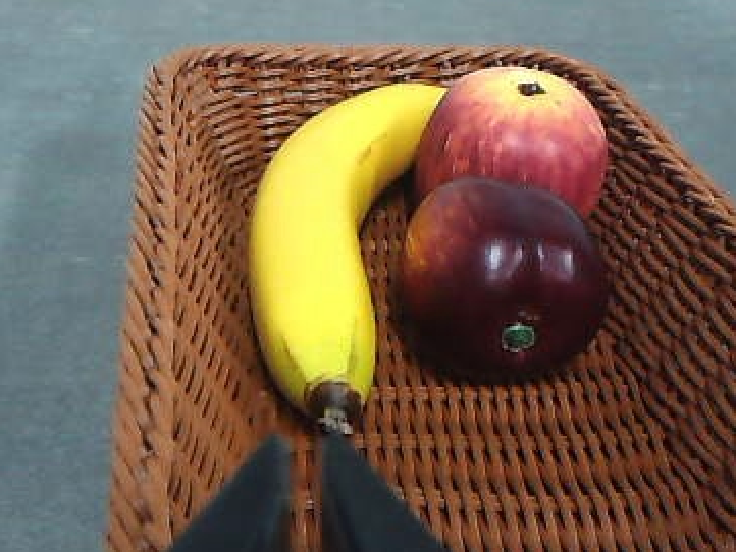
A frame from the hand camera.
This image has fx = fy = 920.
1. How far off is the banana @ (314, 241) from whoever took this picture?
approximately 29.4 cm
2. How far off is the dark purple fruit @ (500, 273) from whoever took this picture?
approximately 27.7 cm
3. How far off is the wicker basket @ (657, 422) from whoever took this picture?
approximately 29.9 cm
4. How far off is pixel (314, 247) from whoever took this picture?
approximately 29.1 cm
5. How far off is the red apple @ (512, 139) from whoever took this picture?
approximately 32.4 cm
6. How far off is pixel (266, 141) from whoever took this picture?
approximately 39.6 cm
